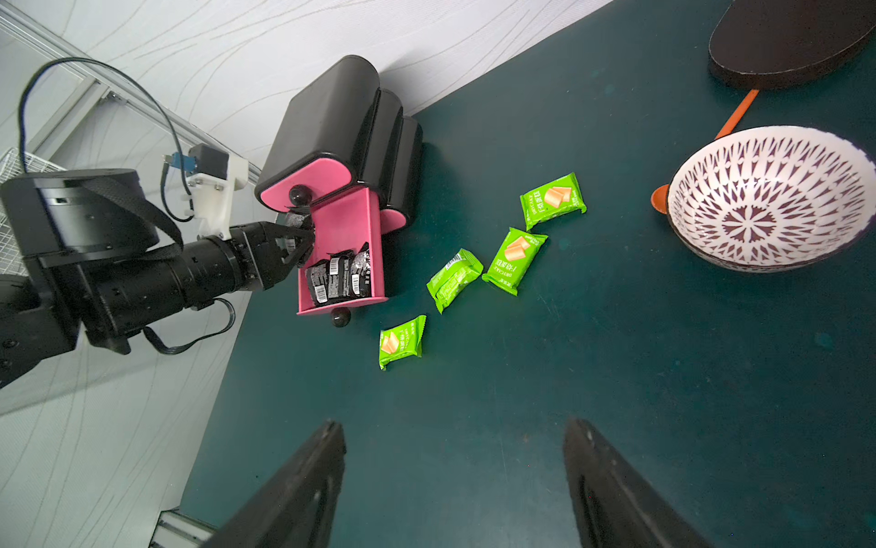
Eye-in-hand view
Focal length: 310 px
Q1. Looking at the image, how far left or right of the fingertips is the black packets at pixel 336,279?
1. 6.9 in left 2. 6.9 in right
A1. 1

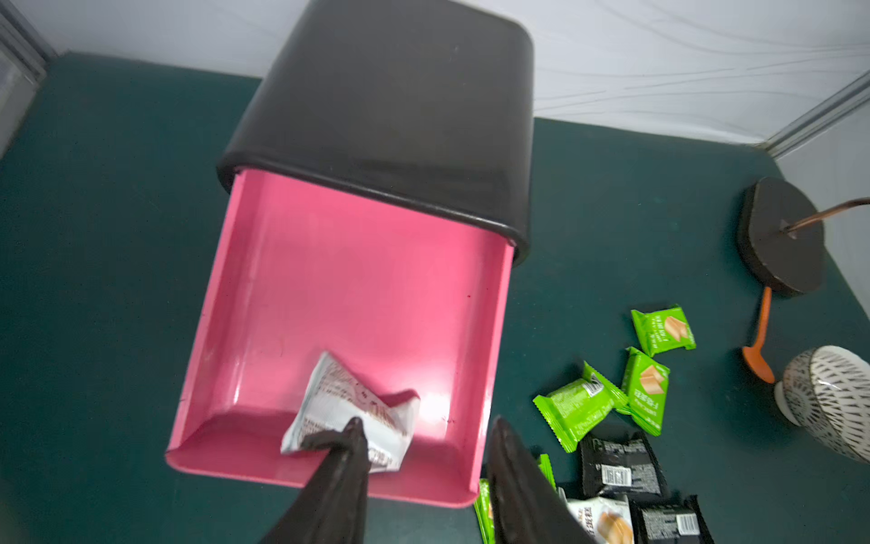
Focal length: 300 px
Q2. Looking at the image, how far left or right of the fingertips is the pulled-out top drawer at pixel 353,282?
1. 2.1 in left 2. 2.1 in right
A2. 1

